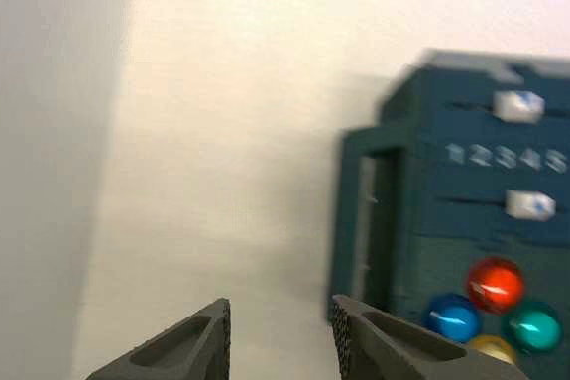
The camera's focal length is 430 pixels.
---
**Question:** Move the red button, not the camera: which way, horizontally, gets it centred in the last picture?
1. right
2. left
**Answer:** 2. left

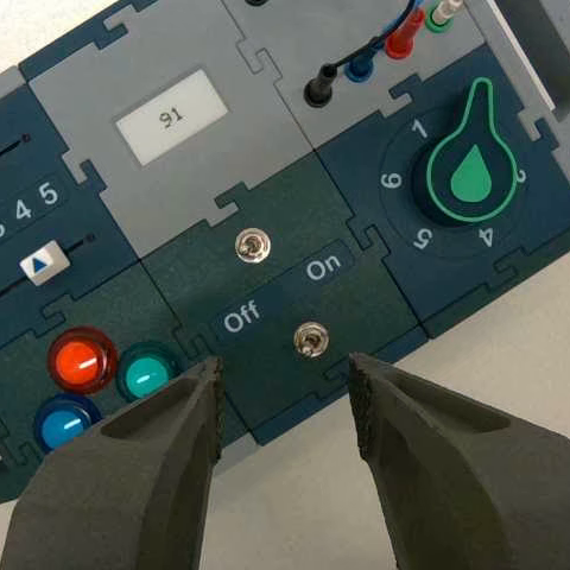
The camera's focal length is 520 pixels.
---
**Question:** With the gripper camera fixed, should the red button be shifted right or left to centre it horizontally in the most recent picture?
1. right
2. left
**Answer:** 1. right

